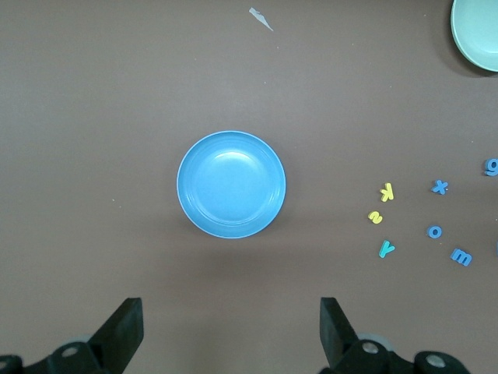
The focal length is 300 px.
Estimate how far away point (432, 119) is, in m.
0.564
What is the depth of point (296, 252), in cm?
59.1
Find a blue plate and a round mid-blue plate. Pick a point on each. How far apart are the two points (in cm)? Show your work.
Blue plate: pixel (475, 17), depth ≈ 53.9 cm
Round mid-blue plate: pixel (230, 181), depth ≈ 56.4 cm
Difference in the image plane ≈ 52.9 cm
Depth difference = 56.4 - 53.9 = 2.5 cm
Total distance = √(difference in the image plane² + depth difference²) = √(52.9² + 2.5²) = 53.0 cm
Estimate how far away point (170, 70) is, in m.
0.545
